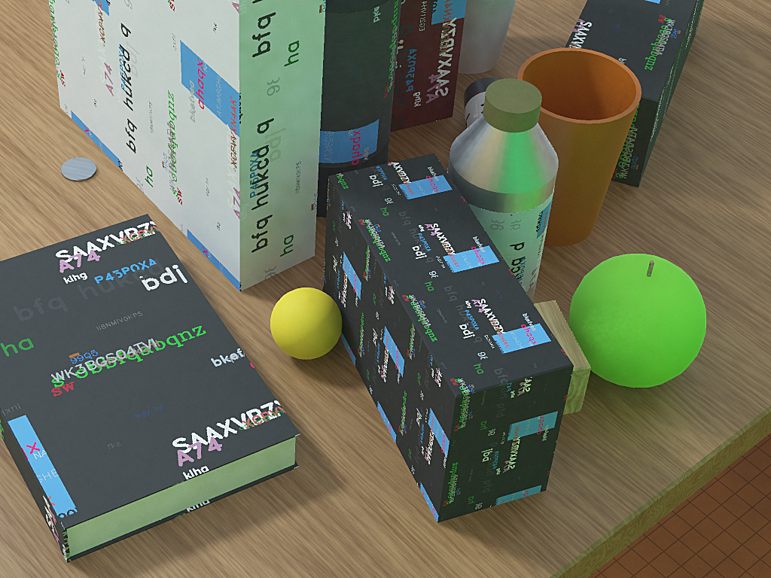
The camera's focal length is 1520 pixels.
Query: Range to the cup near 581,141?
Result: About 0.860 m
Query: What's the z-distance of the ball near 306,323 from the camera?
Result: About 0.822 m
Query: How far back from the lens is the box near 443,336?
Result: About 0.733 m
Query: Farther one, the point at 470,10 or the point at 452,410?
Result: The point at 470,10
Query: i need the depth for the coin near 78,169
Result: About 0.949 m
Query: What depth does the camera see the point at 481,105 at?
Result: About 0.974 m
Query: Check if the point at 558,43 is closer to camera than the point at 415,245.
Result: No
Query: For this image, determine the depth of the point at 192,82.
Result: About 0.821 m
